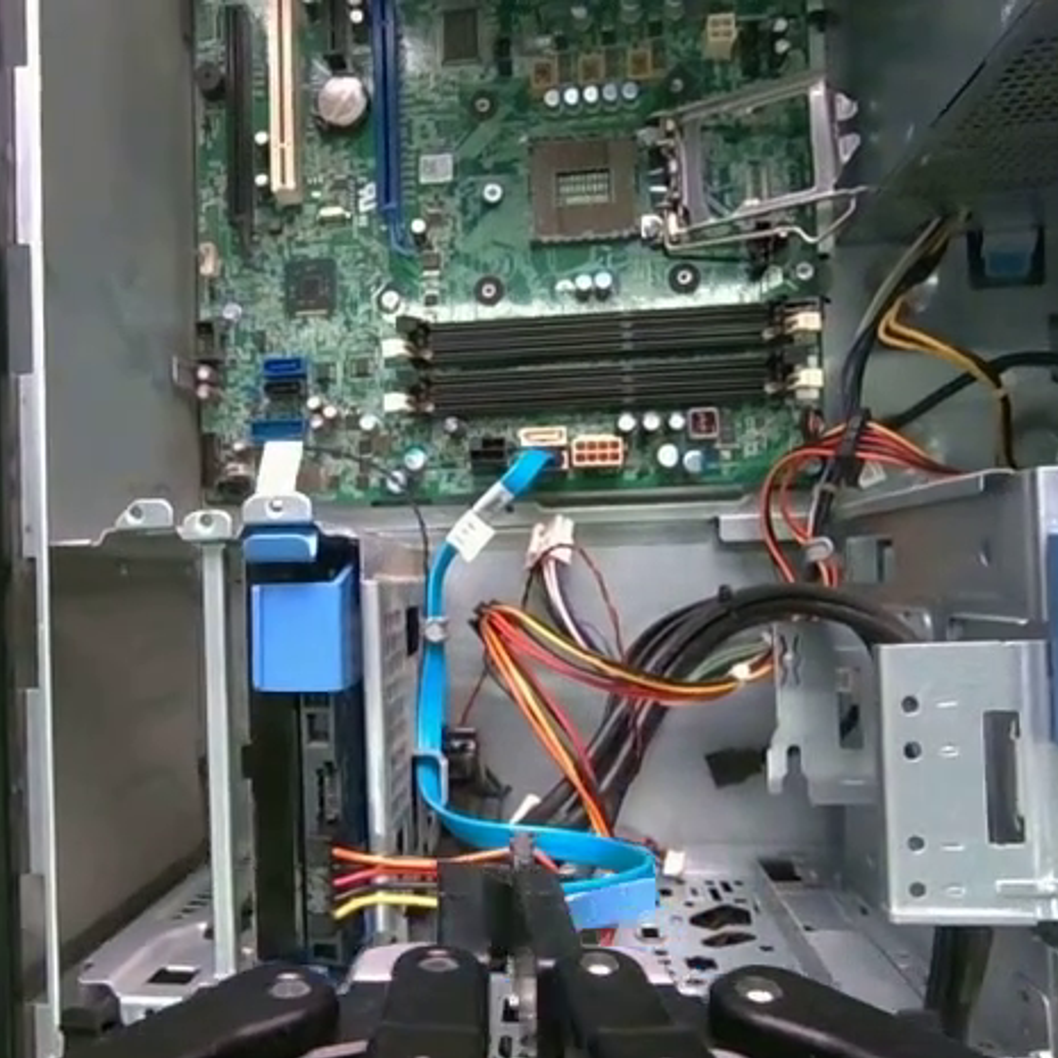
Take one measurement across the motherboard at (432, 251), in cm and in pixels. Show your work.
Physical size ≈ 24.7 cm
Edges: (199, 251), (824, 251)
Apparent size = 824 − 199 = 625 px
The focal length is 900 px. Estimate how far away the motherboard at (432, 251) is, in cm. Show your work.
Distance = focal length × physical size ÷ apparent size = 900 × 24.7 ÷ 625 = 35.6 cm
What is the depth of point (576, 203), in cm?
35.1
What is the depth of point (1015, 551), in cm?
20.2
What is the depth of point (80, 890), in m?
0.263
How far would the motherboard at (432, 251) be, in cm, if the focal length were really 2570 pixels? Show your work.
Distance = focal length × physical size ÷ apparent size = 2570 × 24.7 ÷ 625 = 101.6 cm
